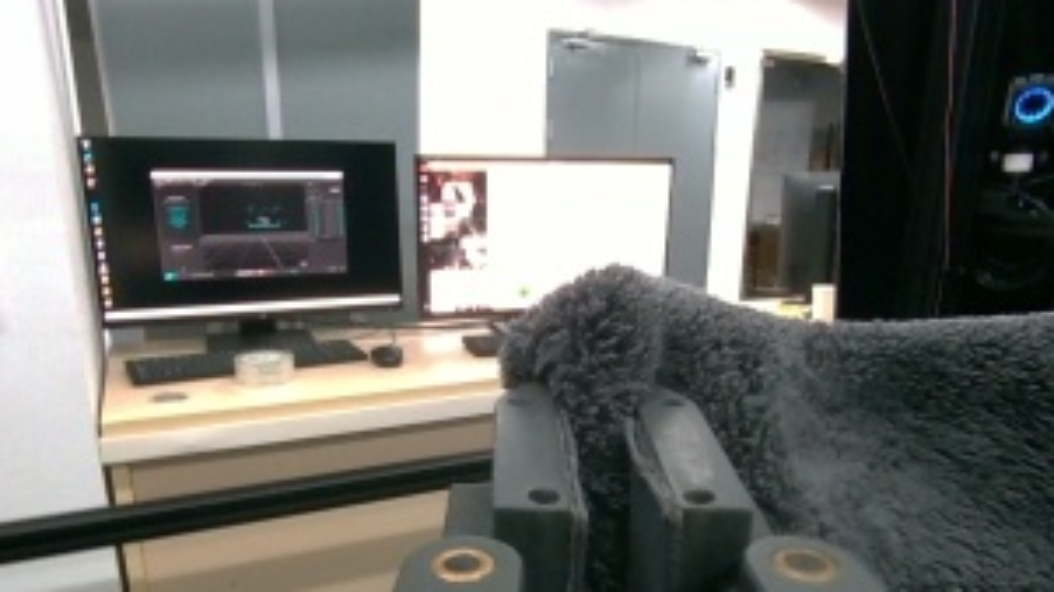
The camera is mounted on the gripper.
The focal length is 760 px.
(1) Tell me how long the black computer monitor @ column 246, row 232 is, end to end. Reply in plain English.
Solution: 58.4 centimeters end to end.
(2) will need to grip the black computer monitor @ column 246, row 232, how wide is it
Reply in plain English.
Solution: Around 36.4 centimeters, I'd say.
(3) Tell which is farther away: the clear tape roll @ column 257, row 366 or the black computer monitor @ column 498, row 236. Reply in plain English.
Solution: The black computer monitor lies farther out.
